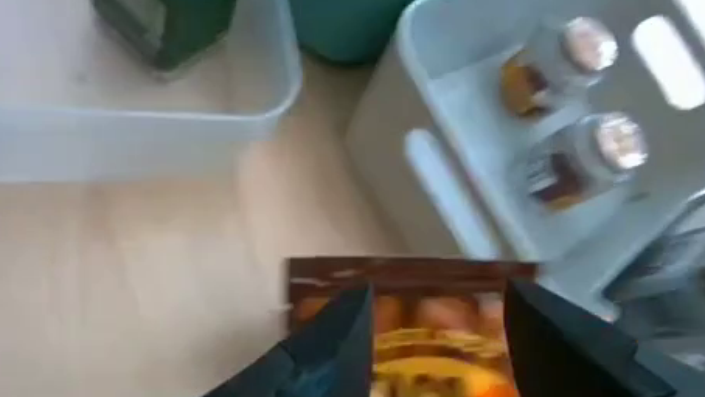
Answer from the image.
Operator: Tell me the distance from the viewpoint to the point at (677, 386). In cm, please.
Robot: about 5.9 cm
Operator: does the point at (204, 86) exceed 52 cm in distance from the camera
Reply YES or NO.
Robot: NO
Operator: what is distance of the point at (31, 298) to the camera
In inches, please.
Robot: about 7.2 in
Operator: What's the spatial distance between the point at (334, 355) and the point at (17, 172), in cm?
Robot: about 17.3 cm
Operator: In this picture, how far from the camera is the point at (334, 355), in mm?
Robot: about 70 mm
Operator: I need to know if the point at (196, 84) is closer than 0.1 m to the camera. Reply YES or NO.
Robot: NO
